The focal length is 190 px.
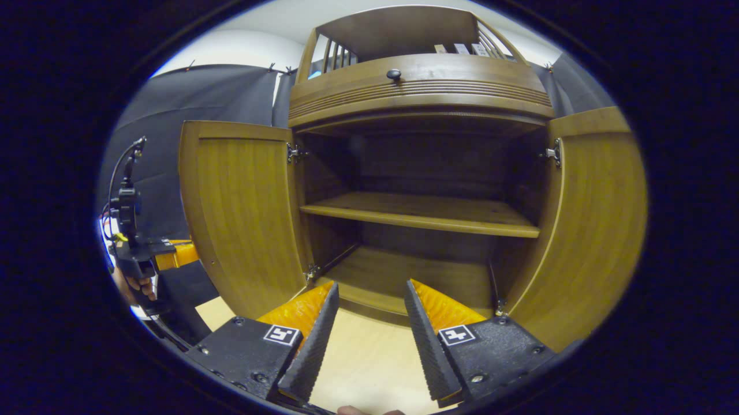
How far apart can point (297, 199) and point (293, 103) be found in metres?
0.275

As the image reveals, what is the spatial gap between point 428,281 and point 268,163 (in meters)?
0.584

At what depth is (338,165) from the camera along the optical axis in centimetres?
54.9

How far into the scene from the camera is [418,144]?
0.529 metres

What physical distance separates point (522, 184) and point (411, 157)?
348 mm

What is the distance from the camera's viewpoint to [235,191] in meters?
0.284

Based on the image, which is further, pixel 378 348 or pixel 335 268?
pixel 335 268

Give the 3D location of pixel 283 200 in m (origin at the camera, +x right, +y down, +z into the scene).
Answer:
(-0.204, -0.029, 0.396)

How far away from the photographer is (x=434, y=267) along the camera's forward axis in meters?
0.607

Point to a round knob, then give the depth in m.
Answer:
(394, 74), 0.232 m

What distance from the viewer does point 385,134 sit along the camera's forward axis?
0.532 metres

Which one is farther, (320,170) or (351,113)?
(320,170)

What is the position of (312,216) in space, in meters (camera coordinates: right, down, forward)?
(-0.160, 0.014, 0.492)

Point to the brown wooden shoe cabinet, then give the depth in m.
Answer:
(418, 86), 0.234 m

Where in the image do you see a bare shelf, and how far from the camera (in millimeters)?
(421, 212), 381 millimeters

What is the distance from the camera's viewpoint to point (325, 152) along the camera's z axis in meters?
0.490

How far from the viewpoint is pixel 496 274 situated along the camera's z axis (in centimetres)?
45.4

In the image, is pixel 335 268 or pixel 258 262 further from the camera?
pixel 335 268

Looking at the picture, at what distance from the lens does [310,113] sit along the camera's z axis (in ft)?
1.096

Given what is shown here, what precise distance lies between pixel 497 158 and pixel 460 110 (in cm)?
32.5
